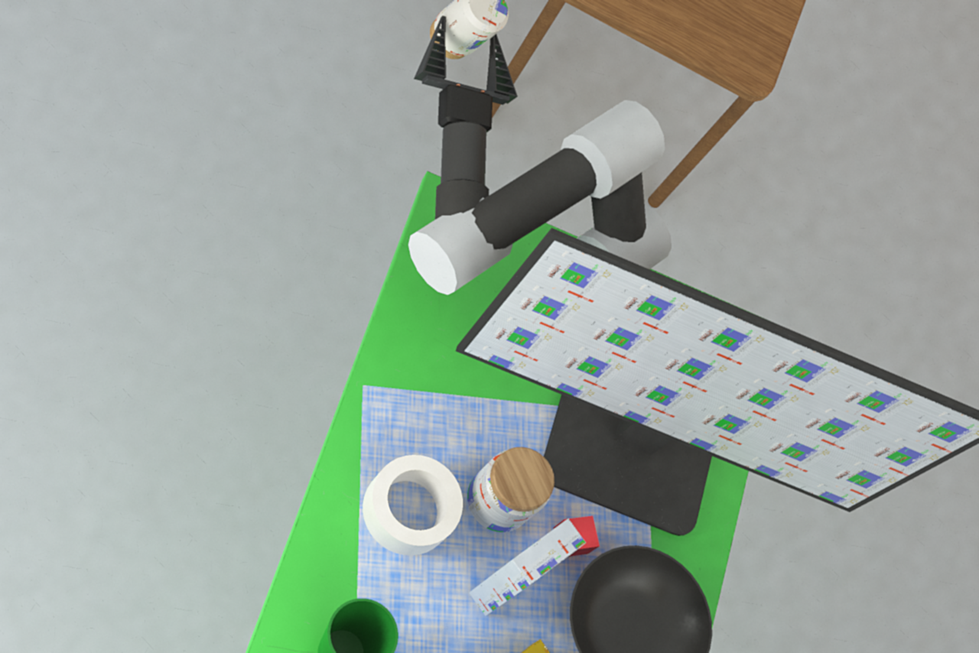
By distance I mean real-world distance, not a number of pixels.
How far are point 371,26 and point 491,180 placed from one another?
392mm

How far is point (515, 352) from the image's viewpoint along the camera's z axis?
75.29 inches

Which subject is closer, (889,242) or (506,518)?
(506,518)

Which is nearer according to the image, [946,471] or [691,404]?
[691,404]

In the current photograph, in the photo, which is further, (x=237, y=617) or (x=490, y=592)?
(x=237, y=617)

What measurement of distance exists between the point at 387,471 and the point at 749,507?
125.5 cm

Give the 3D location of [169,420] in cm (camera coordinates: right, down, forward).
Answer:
(-54.7, 16.0, 271.5)

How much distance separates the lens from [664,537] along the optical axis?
205.6cm

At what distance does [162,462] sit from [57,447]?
6.82 inches

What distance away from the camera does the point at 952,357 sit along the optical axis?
10.767ft

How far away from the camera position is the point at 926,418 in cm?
177.5

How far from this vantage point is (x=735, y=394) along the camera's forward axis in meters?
1.85

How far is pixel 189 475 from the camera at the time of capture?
2.69 meters

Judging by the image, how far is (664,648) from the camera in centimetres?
199.0

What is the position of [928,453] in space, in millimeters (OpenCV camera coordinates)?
(510, 148, 1845)

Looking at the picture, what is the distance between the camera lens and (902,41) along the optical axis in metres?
3.57

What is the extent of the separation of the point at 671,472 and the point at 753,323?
43.0cm

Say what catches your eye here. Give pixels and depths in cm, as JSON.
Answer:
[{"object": "jar", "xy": [470, 24], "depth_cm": 191.9}, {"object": "monitor", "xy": [699, 391], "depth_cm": 187.0}]
